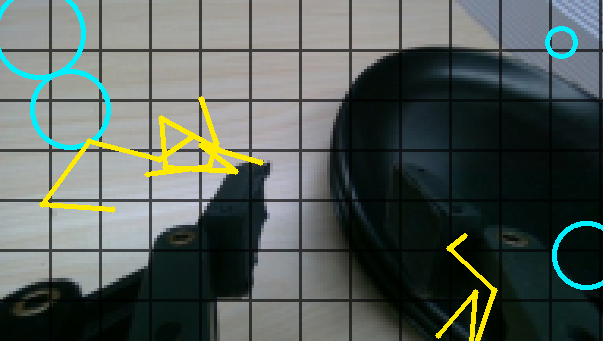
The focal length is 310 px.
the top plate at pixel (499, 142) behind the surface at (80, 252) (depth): 55 mm
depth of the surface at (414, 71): 219 mm
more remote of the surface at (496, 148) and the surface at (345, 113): The surface at (496, 148)
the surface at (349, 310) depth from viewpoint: 163 mm
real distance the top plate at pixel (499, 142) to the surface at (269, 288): 184 mm
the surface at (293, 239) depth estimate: 181 mm
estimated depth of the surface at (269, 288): 164 mm
